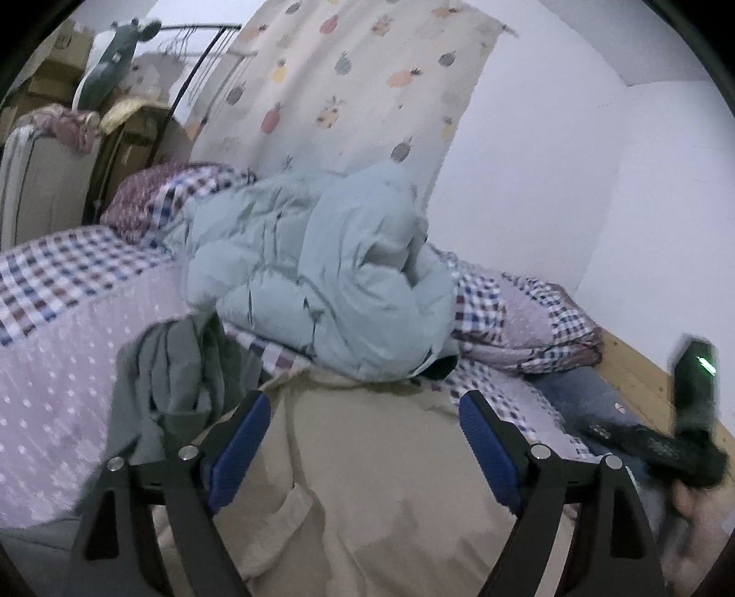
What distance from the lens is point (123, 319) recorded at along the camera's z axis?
0.995 ft

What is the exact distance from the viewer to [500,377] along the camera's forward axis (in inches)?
32.79

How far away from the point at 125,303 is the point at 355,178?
500 millimetres

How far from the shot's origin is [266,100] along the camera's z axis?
0.89 m

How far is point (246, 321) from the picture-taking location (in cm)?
41.8

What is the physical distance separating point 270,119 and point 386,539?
134.4 cm

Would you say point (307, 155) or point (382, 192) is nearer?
point (382, 192)

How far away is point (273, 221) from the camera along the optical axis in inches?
21.16

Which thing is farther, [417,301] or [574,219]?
[574,219]

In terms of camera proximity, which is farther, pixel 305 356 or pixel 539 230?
pixel 539 230

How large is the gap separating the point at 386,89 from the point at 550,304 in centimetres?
111.4

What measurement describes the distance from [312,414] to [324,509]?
0.440ft

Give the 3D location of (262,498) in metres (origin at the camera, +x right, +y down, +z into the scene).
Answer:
(-0.080, 0.145, 0.185)

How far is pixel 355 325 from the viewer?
0.41 metres

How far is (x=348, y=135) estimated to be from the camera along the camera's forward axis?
989 millimetres

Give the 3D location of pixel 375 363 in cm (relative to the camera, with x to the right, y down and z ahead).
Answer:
(2.1, 6.5, 41.0)

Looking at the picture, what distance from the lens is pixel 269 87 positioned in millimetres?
869

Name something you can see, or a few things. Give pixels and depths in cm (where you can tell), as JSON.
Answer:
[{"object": "pale blue duvet", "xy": [322, 276], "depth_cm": 44.1}, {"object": "checked quilt", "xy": [528, 322], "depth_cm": 82.1}, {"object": "bed", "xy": [55, 368]}, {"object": "beige garment", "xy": [368, 496], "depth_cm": 25.4}, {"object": "grey garment", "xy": [175, 381], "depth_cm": 21.2}]
